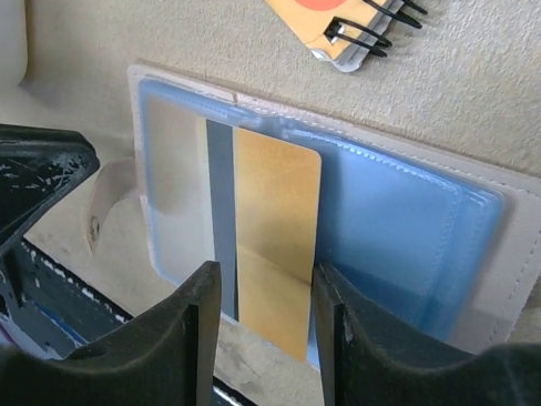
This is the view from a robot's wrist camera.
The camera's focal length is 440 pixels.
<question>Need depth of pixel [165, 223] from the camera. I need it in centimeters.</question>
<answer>20.7 cm</answer>
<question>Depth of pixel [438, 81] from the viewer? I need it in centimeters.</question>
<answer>11.0 cm</answer>
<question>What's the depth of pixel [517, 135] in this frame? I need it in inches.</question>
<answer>4.1 in</answer>
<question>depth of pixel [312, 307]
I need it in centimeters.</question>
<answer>16.4 cm</answer>
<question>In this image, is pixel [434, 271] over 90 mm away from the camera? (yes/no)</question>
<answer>yes</answer>
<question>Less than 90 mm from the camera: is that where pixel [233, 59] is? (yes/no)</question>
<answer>no</answer>
